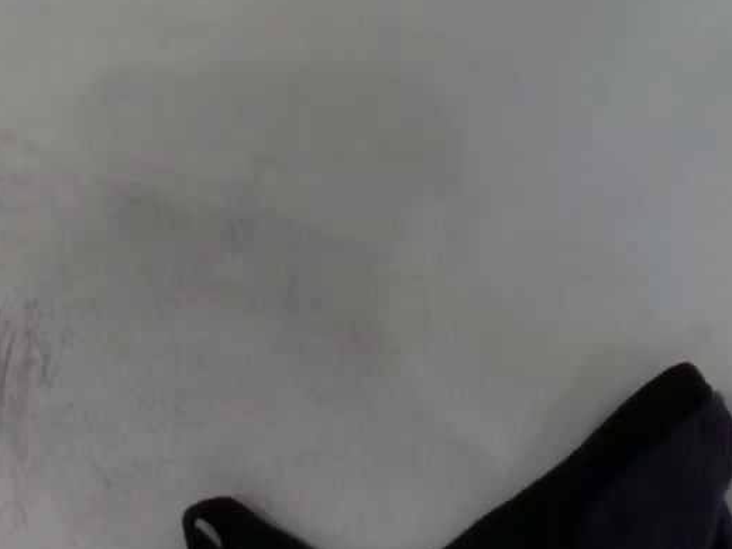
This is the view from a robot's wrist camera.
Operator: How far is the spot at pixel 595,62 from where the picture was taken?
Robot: Approximately 28.3 cm.
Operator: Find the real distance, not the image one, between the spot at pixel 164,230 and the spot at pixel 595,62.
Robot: Approximately 15.0 cm.
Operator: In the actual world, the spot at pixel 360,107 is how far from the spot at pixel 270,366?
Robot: Approximately 8.8 cm.
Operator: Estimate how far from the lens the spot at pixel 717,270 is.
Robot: Approximately 26.5 cm.
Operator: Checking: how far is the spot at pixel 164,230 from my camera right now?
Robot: Approximately 25.9 cm.
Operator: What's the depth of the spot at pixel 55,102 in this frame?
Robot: Approximately 27.3 cm.
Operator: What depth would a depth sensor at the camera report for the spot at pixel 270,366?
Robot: Approximately 24.8 cm.
